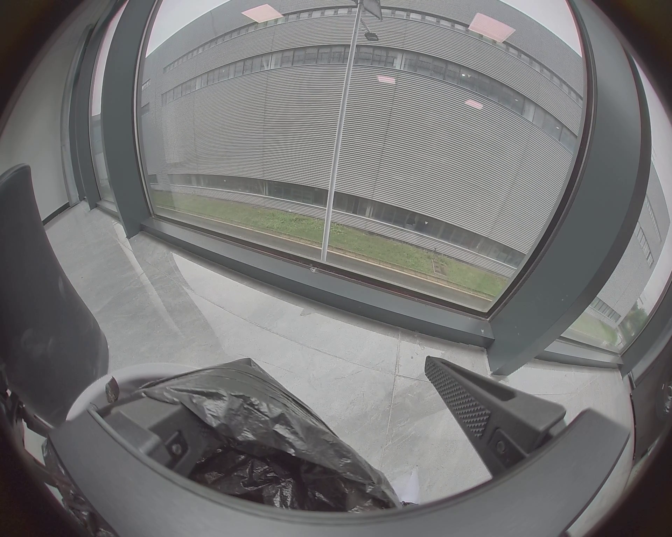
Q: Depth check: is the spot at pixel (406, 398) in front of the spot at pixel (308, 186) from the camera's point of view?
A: yep
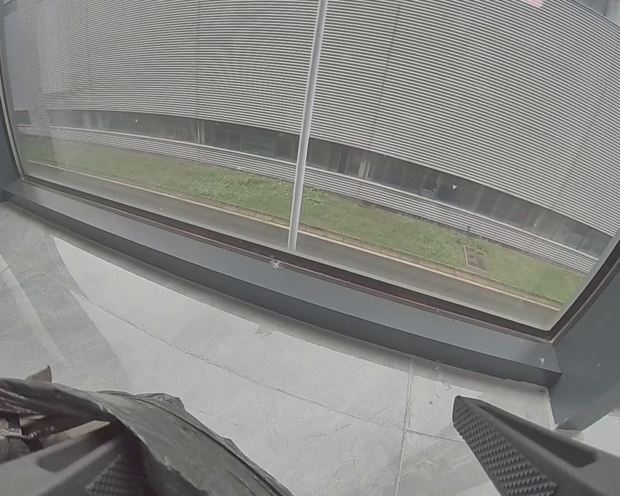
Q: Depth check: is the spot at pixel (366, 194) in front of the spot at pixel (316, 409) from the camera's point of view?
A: nope
